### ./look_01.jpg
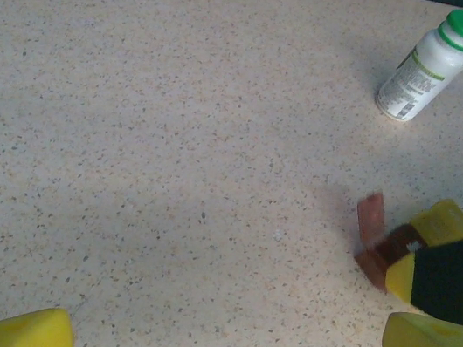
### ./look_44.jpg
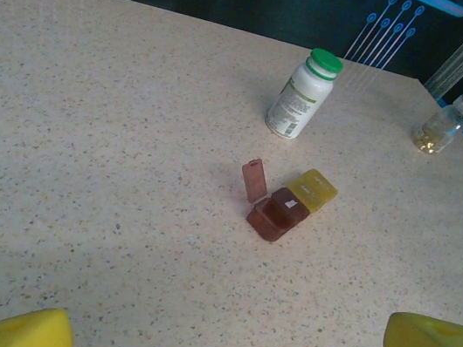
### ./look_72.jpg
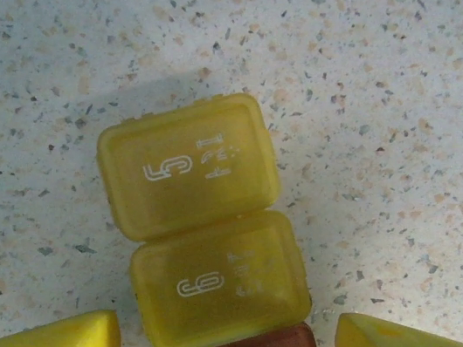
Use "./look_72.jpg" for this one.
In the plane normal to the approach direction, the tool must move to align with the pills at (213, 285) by 0.1in left and 0.7in up.
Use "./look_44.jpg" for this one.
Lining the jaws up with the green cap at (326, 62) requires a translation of 4.3in right and 1.7in up.
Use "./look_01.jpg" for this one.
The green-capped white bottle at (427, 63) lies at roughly 12.7in from the camera.
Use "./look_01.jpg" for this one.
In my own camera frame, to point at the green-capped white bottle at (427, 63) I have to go up.
